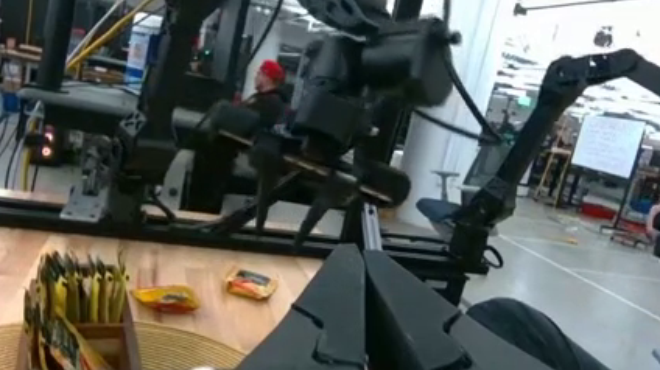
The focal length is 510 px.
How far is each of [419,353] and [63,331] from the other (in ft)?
1.095

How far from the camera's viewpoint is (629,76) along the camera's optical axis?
67.8cm

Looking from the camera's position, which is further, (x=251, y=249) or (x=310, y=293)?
(x=251, y=249)

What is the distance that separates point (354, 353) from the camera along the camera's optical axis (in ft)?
0.209

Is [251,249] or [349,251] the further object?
[251,249]

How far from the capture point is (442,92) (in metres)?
0.447

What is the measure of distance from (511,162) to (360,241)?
0.882 ft

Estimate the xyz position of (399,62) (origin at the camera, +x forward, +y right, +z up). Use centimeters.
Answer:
(42.7, 5.8, 10.3)

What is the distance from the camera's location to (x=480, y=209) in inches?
32.47

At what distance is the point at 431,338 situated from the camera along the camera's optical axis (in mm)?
68

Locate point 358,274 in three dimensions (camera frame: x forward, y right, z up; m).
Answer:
(0.090, 0.005, -0.016)

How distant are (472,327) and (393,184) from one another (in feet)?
1.493

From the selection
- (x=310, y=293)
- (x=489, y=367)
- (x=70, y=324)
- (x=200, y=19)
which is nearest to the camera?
(x=489, y=367)

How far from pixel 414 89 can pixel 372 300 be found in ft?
1.207

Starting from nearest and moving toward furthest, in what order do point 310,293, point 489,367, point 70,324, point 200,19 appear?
point 489,367 → point 310,293 → point 70,324 → point 200,19

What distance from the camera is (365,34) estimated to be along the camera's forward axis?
0.451 metres

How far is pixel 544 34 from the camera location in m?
4.608

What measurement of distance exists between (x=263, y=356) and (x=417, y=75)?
15.03 inches

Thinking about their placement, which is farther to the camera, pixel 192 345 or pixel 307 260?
pixel 307 260

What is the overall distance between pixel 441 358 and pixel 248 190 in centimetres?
98.5

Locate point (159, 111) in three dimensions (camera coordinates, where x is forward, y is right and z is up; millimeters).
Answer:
(656, -224, 97)

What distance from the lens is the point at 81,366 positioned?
32.1cm

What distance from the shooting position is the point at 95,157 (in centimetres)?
71.4
